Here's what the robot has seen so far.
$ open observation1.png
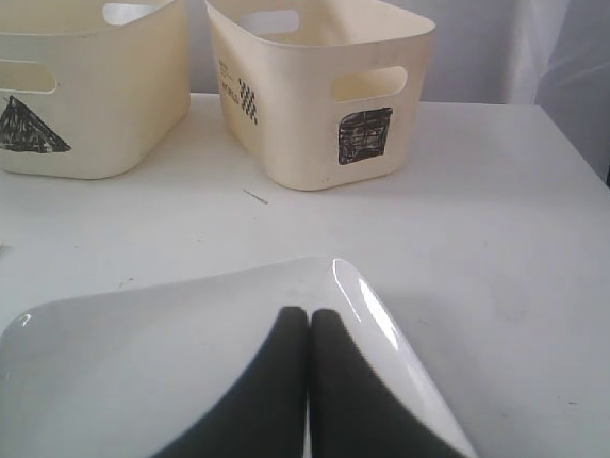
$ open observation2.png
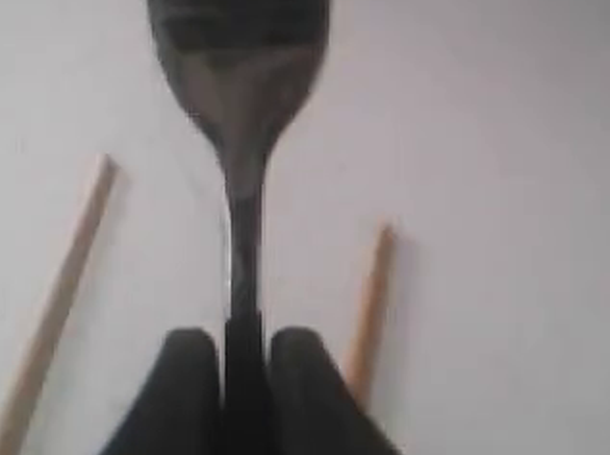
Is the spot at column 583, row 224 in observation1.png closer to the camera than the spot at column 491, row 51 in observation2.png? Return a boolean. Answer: false
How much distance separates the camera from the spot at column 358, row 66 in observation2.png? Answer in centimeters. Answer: 32.6 cm
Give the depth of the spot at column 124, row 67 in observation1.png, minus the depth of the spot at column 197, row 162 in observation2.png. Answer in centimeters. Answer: 17.4 cm
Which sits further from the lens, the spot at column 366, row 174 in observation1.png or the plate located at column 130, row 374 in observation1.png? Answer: the spot at column 366, row 174 in observation1.png
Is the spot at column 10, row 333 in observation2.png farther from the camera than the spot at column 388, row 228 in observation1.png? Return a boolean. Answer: false
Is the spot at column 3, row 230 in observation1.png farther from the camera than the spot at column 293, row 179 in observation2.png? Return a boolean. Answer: true
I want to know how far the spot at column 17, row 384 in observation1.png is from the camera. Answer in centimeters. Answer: 33.1 cm
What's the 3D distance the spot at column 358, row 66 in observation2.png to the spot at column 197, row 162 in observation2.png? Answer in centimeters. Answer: 6.4 cm
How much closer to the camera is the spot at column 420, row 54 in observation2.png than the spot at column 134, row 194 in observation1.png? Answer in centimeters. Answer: 20.5 cm
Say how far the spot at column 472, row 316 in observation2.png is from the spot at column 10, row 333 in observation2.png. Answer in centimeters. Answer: 15.2 cm
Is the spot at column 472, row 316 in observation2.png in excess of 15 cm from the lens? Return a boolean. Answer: true
